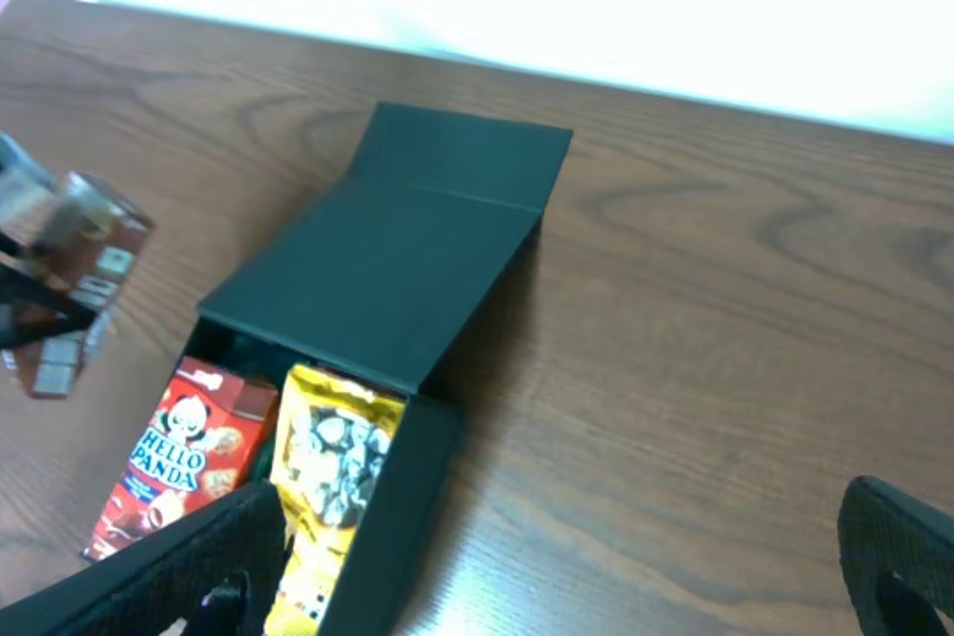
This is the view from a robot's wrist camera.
* **the yellow packet camera distance:** 0.381 metres
* **left or right the yellow packet:** left
* **sideways move to the lid seen at (359, 292):** 0.142 metres to the left
